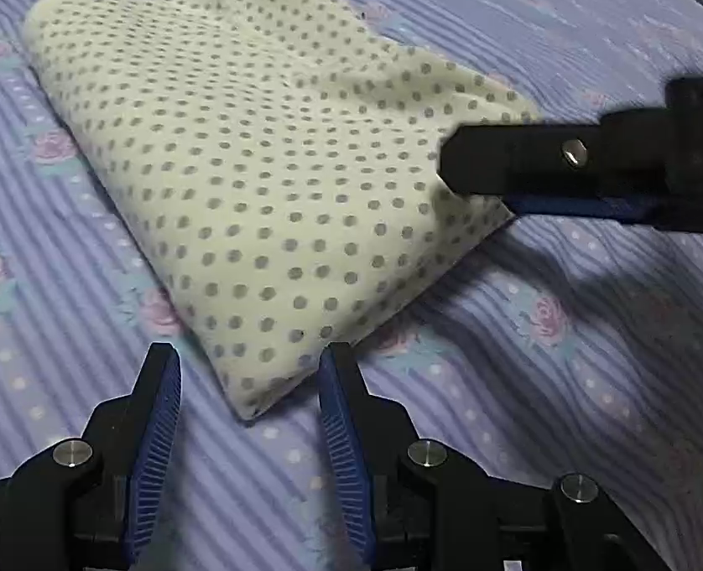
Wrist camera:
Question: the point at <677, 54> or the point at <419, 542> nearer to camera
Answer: the point at <419, 542>

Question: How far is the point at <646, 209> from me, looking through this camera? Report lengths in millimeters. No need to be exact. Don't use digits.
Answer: one hundred nine millimetres

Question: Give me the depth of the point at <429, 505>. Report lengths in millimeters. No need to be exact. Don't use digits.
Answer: seventy-seven millimetres

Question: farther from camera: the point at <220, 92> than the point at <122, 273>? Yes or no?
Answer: yes

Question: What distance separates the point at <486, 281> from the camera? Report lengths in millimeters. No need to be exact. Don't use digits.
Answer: one hundred eighty-three millimetres

